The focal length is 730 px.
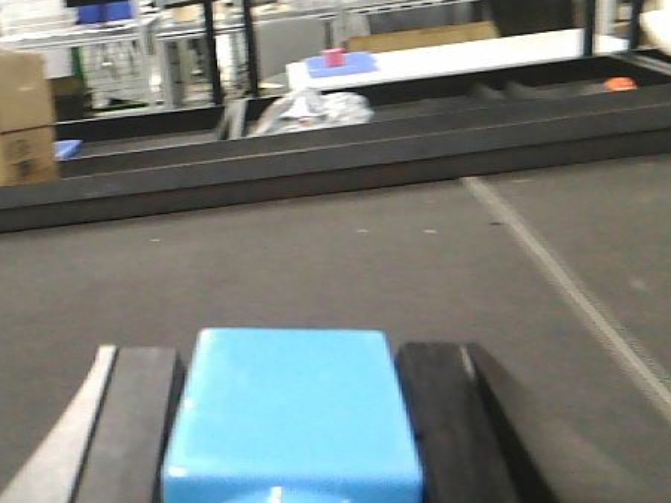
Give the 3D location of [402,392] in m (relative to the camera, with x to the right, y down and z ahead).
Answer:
(0.009, 0.018, 0.100)

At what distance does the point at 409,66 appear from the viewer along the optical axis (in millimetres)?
2333

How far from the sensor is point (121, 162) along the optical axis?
1.325 metres

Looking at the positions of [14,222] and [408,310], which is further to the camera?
[14,222]

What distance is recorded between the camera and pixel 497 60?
2.294 m

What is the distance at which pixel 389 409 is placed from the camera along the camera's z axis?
0.095 metres

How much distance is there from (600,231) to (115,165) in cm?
82.8

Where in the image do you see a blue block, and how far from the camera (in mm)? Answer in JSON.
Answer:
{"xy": [293, 438], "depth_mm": 88}

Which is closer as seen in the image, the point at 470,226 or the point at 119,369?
the point at 119,369

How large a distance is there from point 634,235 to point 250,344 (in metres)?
0.880

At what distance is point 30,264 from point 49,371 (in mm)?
301

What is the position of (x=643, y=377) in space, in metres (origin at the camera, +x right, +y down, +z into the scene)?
(0.254, 0.103, 0.649)

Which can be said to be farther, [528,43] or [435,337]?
[528,43]

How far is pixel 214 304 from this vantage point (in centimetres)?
84.6

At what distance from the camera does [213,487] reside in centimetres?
8.1

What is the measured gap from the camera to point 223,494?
0.264ft

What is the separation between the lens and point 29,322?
84.6 cm

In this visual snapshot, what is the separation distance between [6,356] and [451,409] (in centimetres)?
77.7
